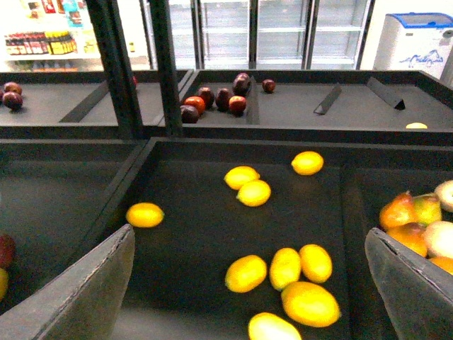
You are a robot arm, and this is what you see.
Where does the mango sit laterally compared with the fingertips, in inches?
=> right: 4.9 inches
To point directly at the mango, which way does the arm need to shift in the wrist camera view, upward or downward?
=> down
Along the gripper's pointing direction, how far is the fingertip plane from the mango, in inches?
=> roughly 8.3 inches
